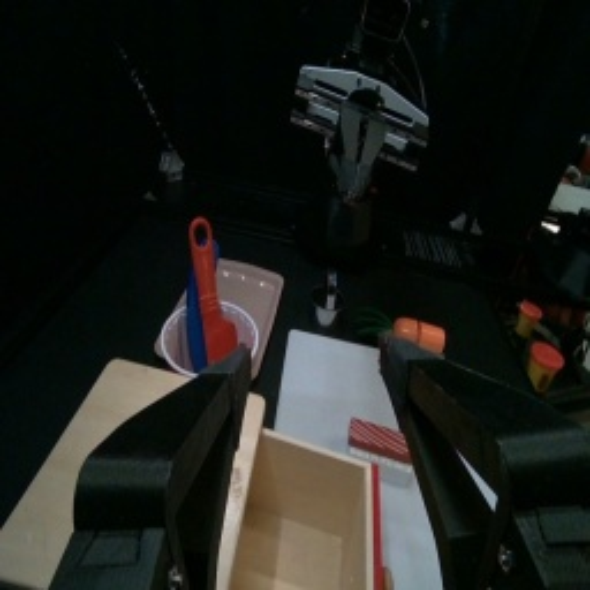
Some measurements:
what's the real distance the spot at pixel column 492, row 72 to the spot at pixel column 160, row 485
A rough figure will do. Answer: 82 cm.
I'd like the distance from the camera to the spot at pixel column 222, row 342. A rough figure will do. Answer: 39 cm.
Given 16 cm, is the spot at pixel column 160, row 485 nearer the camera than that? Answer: Yes.
